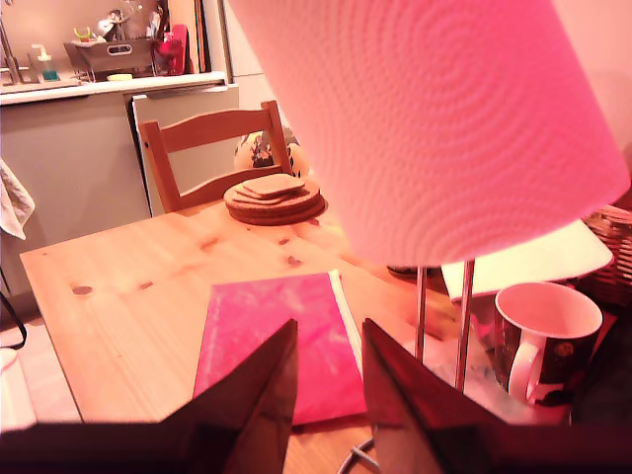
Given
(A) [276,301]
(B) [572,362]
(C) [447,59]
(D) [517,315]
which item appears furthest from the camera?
(A) [276,301]

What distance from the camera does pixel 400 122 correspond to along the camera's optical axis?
0.141 meters

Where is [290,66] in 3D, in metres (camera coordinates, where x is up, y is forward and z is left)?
(0.060, 0.156, 0.011)

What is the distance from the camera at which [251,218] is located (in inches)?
30.27

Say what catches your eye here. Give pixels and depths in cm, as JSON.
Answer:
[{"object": "paper towel roll", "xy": [434, 118], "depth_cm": 13.7}]

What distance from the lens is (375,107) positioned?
0.467ft

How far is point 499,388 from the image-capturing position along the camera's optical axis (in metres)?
0.400

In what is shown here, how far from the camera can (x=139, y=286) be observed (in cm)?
59.8

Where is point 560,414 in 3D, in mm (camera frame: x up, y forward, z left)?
(-145, 372, -197)

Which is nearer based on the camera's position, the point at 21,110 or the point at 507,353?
the point at 507,353

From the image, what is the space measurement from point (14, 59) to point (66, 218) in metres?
0.582

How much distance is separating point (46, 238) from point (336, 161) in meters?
1.733

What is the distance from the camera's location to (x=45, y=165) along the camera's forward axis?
1523mm

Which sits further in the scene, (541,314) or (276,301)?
(276,301)

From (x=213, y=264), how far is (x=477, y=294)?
37.6cm

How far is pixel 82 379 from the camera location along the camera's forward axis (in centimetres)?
44.1

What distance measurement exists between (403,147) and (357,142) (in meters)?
0.017

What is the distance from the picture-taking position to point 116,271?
0.644m
